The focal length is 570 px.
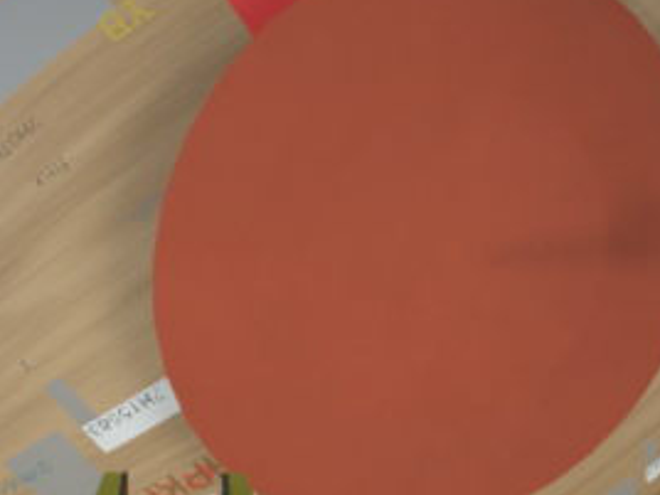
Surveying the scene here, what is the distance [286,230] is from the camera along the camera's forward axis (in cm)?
20.4

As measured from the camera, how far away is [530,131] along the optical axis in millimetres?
218

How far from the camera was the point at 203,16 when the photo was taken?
0.588 feet

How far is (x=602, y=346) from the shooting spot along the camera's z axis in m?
0.259

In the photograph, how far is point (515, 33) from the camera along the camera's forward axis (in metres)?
0.196

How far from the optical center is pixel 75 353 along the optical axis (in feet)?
0.677

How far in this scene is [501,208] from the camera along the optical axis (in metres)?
0.226

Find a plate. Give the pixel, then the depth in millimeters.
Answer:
(429,237), 222 millimeters
